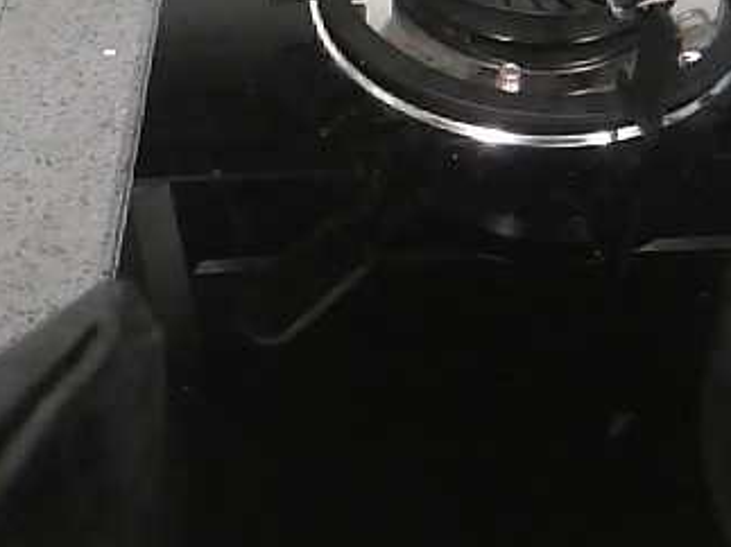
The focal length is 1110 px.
[request] what depth is the surface at (340, 430) at
(Unit: millimetres) Return JSON.
[reply] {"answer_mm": 319}
[request] what depth is the surface at (57, 344) at
(Unit: millimetres) Return JSON.
[reply] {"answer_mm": 98}
[request] what depth is the surface at (290, 489) at
(Unit: millimetres) Return JSON.
[reply] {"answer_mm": 310}
[request] what depth is the surface at (157, 401) at
(Unit: millimetres) Return JSON.
[reply] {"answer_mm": 113}
[request] what depth is the surface at (508, 231) at
(Unit: millimetres) Return JSON.
[reply] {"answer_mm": 361}
[request] what depth is the surface at (308, 444) at
(Unit: millimetres) Return JSON.
[reply] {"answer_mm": 317}
[request] Checking: how far is the surface at (431, 459) from my camera right now? (Unit: millimetres) Return JSON.
[reply] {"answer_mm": 313}
